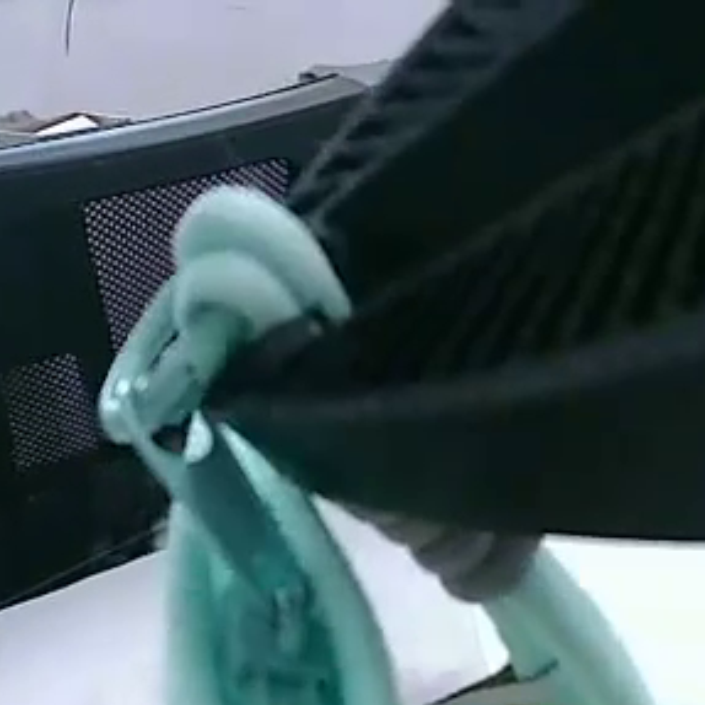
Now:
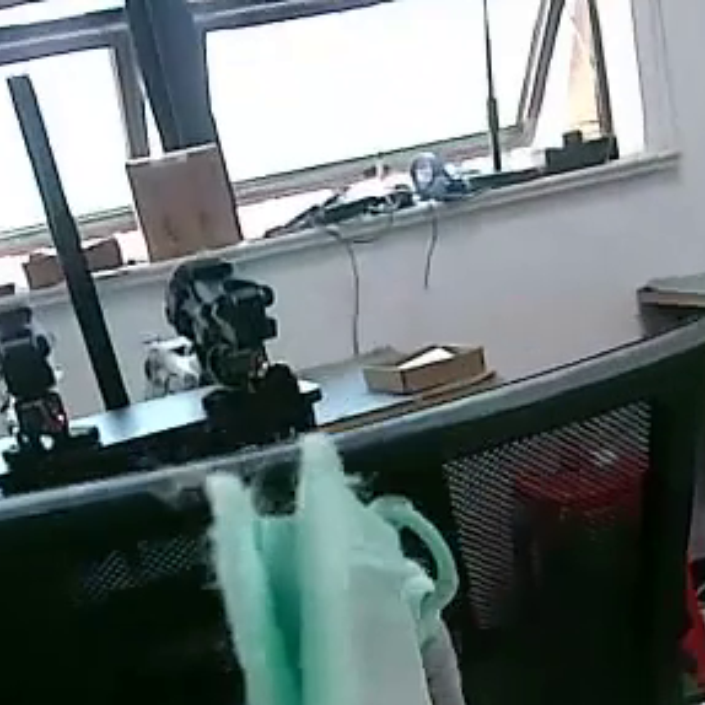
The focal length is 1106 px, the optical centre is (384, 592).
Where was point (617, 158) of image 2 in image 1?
out of view
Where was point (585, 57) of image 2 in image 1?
out of view
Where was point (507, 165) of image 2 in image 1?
out of view
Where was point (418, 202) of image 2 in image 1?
out of view
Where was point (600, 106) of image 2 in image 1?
out of view
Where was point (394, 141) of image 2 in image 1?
out of view
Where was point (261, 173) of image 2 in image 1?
out of view
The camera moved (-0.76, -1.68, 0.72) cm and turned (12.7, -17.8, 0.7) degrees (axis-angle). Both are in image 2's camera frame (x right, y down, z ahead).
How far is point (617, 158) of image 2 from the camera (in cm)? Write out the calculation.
In image 1: out of view, so can't triangulate
Estimated depth ≈ 232.1 cm
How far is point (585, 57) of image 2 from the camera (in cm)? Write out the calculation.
In image 1: out of view, so can't triangulate
Estimated depth ≈ 229.1 cm
